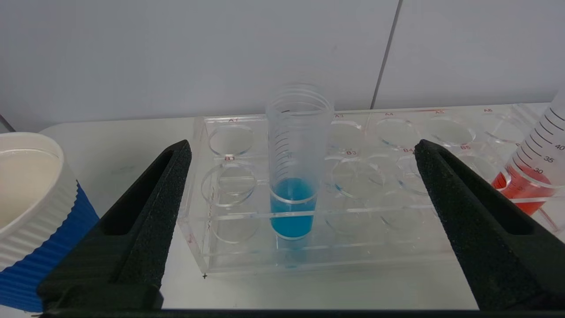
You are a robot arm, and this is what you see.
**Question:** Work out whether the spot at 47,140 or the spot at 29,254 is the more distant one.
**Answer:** The spot at 47,140

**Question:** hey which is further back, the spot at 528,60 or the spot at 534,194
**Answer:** The spot at 528,60

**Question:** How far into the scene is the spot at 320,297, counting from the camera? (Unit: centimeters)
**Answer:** 19.3 cm

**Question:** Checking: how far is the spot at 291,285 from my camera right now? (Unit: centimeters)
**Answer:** 19.8 cm

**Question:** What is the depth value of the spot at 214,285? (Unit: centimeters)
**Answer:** 19.9 cm

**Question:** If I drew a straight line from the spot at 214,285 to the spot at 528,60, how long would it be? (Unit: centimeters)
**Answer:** 39.7 cm

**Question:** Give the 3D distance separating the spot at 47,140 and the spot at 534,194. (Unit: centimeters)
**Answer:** 30.2 cm

